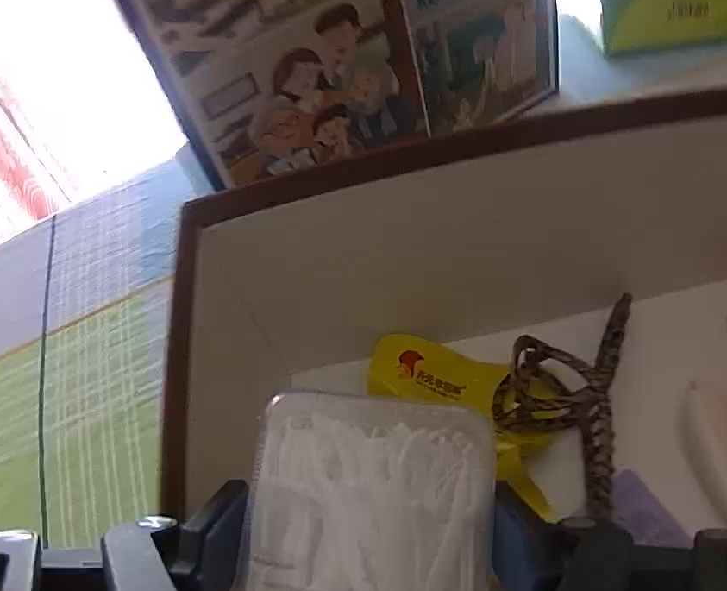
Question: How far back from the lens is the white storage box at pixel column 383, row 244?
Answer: About 0.237 meters.

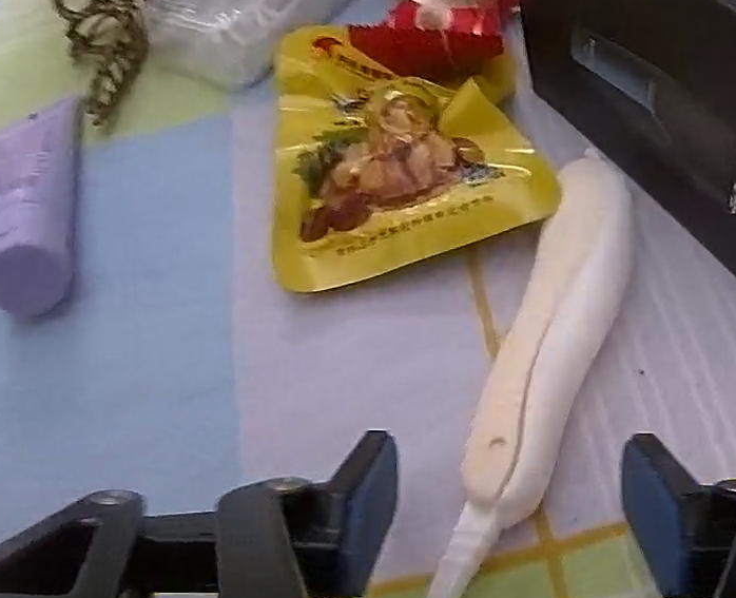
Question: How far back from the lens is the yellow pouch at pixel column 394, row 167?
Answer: About 0.221 meters.

